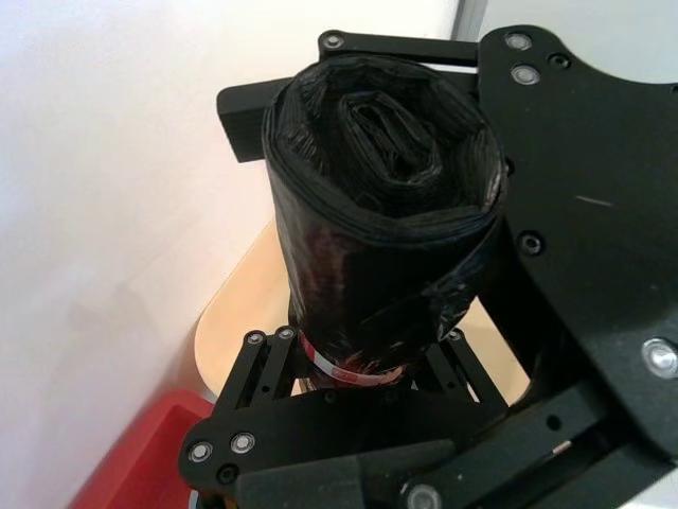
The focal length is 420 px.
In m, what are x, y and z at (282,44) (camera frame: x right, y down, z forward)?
(-0.041, -0.154, 0.302)

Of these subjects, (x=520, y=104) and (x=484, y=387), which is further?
(x=484, y=387)

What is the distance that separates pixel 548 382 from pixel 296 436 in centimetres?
5.9

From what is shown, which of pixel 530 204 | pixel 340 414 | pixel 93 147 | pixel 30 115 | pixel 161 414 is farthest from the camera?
pixel 161 414

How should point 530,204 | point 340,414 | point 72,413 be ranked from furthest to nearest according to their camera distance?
point 72,413
point 340,414
point 530,204

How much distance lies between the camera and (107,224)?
7.67 inches

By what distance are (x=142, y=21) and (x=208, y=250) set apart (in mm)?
152

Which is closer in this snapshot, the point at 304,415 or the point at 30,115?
the point at 304,415

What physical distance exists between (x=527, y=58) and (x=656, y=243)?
1.83 inches

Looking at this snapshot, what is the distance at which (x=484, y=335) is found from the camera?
1.272ft

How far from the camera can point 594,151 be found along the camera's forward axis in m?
0.07

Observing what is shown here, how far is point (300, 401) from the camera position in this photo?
4.19 inches

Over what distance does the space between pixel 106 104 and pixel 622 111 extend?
182 mm

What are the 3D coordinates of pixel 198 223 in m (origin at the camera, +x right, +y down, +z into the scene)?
(-0.091, -0.021, 0.272)

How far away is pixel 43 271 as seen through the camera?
0.555ft

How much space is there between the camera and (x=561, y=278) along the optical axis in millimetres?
60

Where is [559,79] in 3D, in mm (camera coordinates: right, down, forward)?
(44, -35, 82)

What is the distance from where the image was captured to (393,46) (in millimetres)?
101

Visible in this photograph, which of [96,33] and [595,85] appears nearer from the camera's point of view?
[595,85]

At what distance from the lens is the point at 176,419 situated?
263 millimetres

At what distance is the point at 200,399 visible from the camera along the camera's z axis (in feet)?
0.86

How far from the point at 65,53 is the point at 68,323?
0.12 m

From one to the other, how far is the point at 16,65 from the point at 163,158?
3.39 inches
